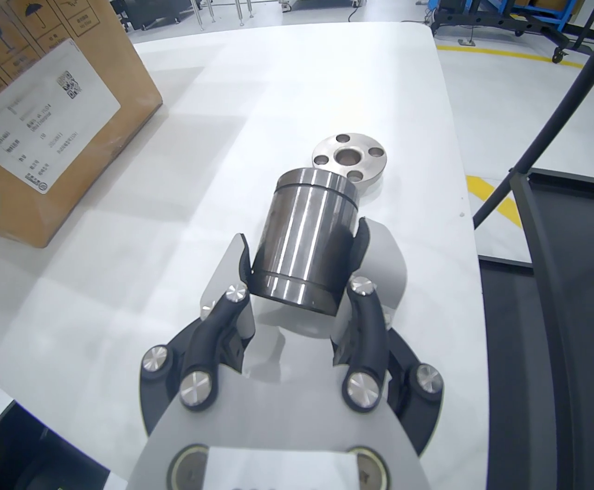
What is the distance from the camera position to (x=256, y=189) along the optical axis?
0.652 ft

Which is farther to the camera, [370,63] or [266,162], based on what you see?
[370,63]

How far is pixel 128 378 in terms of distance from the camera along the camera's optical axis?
13.8 centimetres

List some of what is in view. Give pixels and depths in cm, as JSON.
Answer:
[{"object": "short steel cylinder", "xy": [303, 236], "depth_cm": 10.4}, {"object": "round metal flange", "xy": [349, 157], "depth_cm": 17.5}]

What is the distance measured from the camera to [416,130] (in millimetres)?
206

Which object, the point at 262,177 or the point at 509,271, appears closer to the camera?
the point at 262,177

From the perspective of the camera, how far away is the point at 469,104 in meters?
1.171

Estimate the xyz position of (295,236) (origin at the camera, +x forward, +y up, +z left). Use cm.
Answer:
(10.5, 0.1, -0.4)

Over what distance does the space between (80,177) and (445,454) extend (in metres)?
0.359

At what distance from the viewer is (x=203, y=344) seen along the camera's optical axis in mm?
71

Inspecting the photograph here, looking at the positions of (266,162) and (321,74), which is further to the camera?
(321,74)

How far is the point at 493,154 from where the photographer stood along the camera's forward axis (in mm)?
968

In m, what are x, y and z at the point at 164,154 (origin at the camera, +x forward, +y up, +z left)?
(0.242, 0.093, 0.134)

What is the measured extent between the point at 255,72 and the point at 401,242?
12.19 inches

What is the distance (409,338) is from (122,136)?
34.3 cm

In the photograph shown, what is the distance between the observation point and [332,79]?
0.879 ft

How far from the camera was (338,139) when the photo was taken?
0.598 ft

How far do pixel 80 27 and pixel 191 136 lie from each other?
0.448 feet
